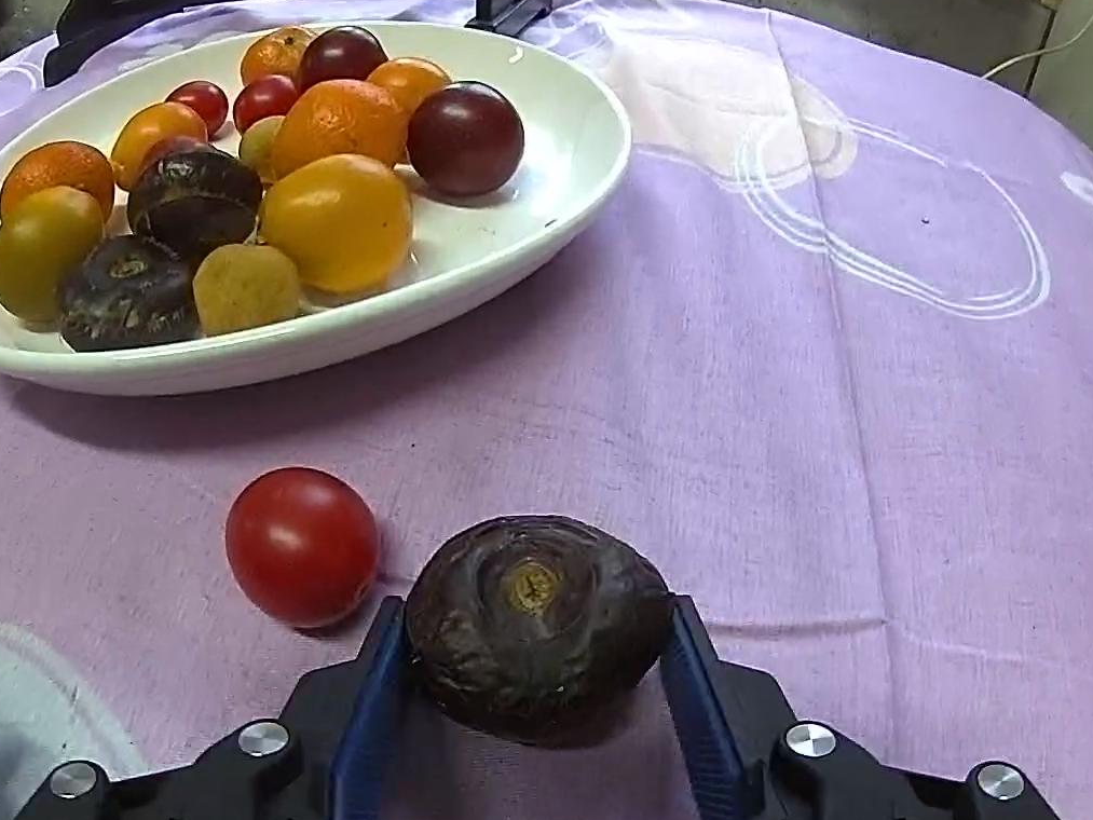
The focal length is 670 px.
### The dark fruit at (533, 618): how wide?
Probably around 4.1 cm.

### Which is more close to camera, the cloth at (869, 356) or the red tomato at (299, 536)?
Should be the red tomato.

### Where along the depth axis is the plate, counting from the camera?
20.9 cm from the camera.

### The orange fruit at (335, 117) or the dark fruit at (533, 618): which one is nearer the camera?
The dark fruit is the nearer one.

